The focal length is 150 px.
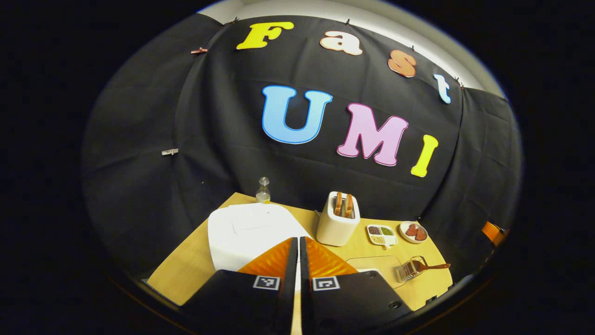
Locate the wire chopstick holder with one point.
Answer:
[409, 270]

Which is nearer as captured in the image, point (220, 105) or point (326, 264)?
point (326, 264)

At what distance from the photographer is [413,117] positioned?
54.6 centimetres

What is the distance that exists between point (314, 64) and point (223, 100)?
48.9cm

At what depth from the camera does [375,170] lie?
26.52 inches

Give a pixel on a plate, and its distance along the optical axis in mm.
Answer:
[413, 231], 538 mm

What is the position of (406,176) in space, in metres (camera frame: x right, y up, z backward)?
(0.595, -0.035, -0.658)

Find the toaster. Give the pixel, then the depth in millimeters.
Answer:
[338, 219], 445 millimeters

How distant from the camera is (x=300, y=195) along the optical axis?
29.98 inches

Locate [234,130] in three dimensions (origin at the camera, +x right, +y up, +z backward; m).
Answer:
(-0.305, 0.225, -0.651)

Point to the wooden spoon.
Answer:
[430,266]

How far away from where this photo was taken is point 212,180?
0.749 metres

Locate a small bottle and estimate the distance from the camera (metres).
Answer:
(263, 190), 0.589 metres

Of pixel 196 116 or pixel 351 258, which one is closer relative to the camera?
pixel 351 258

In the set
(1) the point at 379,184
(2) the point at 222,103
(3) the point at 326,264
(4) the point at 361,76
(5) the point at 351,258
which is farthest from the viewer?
(1) the point at 379,184

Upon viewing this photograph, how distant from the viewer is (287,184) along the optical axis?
746mm

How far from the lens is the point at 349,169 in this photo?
2.269ft

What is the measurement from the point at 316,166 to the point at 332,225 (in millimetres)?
342

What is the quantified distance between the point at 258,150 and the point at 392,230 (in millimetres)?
808

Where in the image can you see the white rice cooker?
(251, 230)

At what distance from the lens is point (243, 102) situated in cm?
62.3

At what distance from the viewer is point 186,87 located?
51.4 cm

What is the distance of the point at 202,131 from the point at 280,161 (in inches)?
18.32
